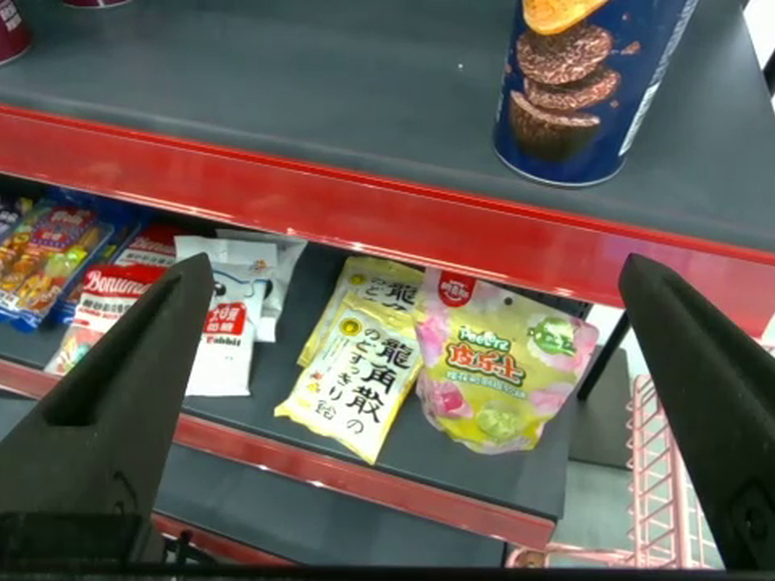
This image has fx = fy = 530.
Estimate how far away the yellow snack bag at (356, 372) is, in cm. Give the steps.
Real size ≈ 18.5 cm
Endpoints: (325, 435), (389, 306)
Size in pixels = sqrt((389 - 325)^2 + (435 - 306)^2) = 144 px
Depth = focal length * real size / size in pixels = 530 * 18.5 / 144 = 68.1 cm
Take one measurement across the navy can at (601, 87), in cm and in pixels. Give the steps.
Real size ≈ 6.4 cm
Endpoints: (506, 71), (653, 97)
Size in pixels = sqrt((653 - 506)^2 + (97 - 71)^2) = 149 px
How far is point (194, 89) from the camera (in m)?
0.31
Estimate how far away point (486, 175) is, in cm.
26.1
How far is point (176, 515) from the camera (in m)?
0.97
